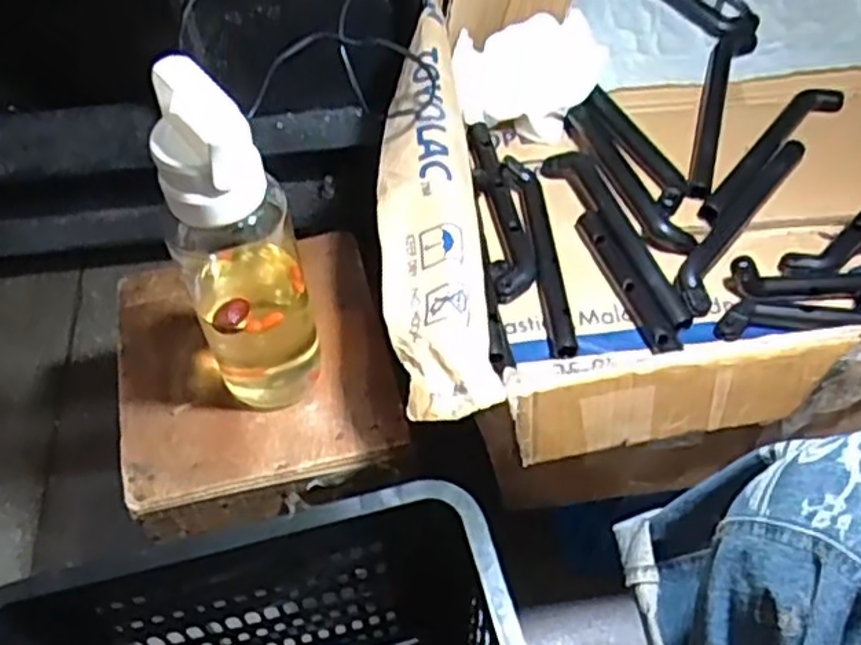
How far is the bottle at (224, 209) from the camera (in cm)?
60.2
